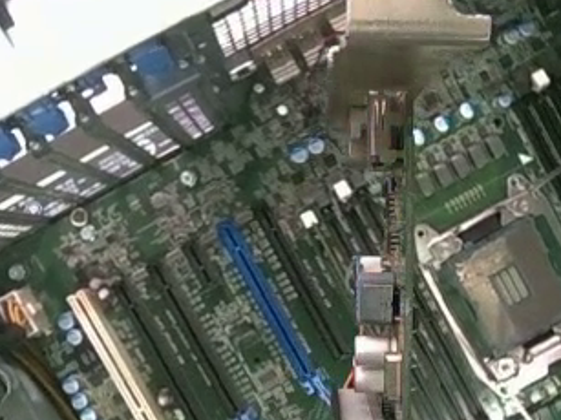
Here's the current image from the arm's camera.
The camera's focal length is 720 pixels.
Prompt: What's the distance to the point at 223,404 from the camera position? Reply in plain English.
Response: The camera is separated from the point at 223,404 by 0.368 meters.

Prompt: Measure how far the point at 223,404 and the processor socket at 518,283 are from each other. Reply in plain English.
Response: In the real scene, the point at 223,404 and the processor socket at 518,283 are separated by 0.166 meters, point to point.

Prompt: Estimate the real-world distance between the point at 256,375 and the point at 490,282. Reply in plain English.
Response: The point at 256,375 and the point at 490,282 are 0.131 meters apart.

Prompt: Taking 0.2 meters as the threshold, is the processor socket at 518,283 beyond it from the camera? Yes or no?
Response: yes

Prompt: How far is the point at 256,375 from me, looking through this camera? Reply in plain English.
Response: In camera coordinates, the point at 256,375 has a depth of 0.369 meters.

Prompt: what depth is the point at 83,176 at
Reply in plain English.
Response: Relative to the camera, the point at 83,176 sits at a depth of 0.330 meters.

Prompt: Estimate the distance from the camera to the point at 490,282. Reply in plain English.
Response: The range from the camera to the point at 490,282 is 0.367 meters.

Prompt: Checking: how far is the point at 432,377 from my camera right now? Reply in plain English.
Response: From where the picture was taken, the point at 432,377 is about 0.365 meters away.

